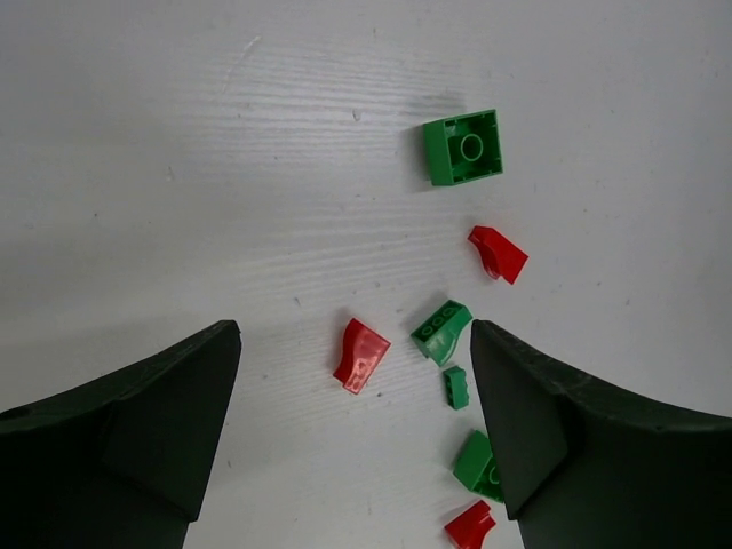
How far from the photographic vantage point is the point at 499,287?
26.9cm

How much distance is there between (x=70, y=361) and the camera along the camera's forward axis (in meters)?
0.186

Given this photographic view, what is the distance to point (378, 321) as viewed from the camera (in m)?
0.241

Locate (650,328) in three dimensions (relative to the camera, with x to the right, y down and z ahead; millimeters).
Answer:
(212, 36, 334)

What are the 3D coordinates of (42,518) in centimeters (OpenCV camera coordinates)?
(-4.8, 3.5, 6.5)

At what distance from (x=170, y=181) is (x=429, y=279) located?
5.44 inches

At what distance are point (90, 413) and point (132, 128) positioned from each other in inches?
5.61

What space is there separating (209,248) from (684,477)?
18.7cm

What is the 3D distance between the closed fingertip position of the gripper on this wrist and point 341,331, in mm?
84

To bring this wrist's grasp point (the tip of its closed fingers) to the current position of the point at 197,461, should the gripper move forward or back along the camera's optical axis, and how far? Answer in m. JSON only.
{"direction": "back", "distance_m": 0.034}

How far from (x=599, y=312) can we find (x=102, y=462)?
311 mm

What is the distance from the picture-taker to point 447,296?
25.5 centimetres

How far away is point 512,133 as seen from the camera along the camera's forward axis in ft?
0.827

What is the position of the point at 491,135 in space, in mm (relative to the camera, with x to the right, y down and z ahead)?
(60, -72, 221)

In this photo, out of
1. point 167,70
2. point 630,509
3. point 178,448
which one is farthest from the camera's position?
point 167,70

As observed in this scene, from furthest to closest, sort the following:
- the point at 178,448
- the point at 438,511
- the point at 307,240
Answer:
the point at 438,511, the point at 307,240, the point at 178,448

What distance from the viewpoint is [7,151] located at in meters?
0.165

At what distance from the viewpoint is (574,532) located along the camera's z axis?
7.9cm

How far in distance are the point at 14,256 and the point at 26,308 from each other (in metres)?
0.021

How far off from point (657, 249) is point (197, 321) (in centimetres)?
31.2

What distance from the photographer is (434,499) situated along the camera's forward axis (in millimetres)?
280

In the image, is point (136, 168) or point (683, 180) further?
point (683, 180)

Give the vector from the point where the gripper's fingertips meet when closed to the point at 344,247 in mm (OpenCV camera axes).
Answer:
(-6, -33, 75)

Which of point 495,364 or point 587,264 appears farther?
point 587,264

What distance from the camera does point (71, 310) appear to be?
183 millimetres

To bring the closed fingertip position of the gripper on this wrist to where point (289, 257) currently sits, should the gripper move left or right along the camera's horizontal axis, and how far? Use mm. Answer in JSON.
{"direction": "left", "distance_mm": 32}

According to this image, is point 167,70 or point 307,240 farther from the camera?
point 307,240
